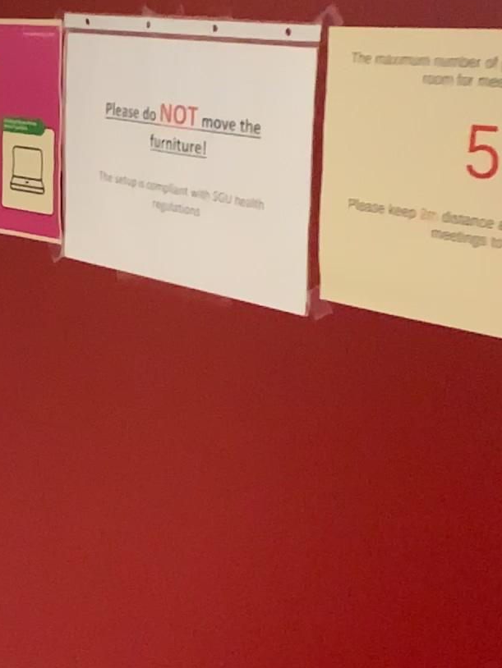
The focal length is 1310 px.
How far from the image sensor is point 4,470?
134 centimetres

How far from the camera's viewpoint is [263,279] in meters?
1.05

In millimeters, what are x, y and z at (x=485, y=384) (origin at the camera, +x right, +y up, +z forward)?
(164, -35, 929)

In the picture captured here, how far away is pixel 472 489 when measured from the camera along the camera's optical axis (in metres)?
0.95

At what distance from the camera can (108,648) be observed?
4.16ft

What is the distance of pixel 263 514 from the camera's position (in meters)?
1.10

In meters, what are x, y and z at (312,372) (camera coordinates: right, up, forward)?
(0.05, -0.03, 1.04)

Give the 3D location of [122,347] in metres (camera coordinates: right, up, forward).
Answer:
(-0.12, -0.01, 1.19)

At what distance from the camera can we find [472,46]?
0.89 meters

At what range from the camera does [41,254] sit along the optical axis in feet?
4.07

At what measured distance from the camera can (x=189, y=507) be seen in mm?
1158

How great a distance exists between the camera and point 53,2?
117cm
